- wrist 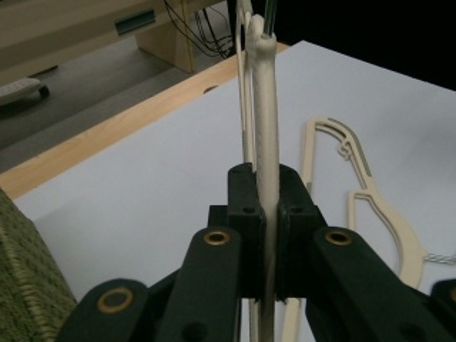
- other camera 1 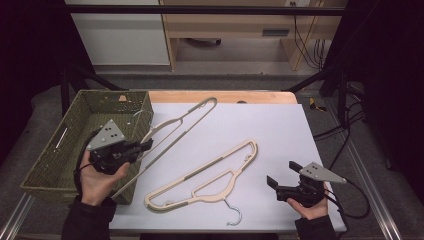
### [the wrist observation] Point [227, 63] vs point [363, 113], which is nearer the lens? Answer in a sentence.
Of the two, point [227, 63] and point [363, 113], the one nearest the camera is point [363, 113].

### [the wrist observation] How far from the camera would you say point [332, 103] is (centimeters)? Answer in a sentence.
Point [332, 103] lies at roughly 51 cm from the camera.

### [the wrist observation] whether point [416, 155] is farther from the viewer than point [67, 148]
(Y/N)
N

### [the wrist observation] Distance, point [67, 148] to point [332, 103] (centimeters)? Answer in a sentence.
The estimated distance from point [332, 103] to point [67, 148] is 44 cm.

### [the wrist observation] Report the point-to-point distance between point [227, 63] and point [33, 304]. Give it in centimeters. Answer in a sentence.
Measured in 3D, the distance from point [227, 63] to point [33, 304] is 58 cm.

